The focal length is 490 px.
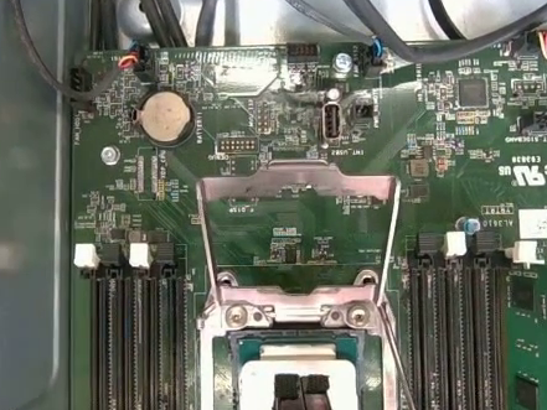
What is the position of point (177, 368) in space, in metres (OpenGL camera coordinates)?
(-0.037, -0.064, -0.191)

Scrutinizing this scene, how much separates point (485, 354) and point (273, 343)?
0.081 m

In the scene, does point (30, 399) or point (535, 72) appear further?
point (535, 72)

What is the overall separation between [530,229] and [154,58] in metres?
0.165

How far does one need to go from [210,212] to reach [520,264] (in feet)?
0.377

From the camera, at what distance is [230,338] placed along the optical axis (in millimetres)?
189

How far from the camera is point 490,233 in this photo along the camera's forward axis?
0.174 m

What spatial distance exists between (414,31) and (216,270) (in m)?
0.132

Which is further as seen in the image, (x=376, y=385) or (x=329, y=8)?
(x=329, y=8)

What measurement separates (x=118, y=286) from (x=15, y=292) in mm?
38

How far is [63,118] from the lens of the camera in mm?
197

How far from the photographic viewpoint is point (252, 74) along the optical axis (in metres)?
0.200

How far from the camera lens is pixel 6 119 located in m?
0.160

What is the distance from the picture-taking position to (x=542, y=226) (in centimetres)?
19.1

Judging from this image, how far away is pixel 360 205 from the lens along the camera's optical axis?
0.194 m

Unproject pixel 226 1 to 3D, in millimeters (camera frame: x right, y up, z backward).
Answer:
(-21, 90, -217)

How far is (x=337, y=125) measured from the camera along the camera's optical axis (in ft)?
0.616

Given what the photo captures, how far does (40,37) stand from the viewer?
18.2cm

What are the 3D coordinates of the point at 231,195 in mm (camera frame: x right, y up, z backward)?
(-16, 4, -187)

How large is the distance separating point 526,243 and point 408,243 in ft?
0.136

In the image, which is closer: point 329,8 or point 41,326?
point 41,326
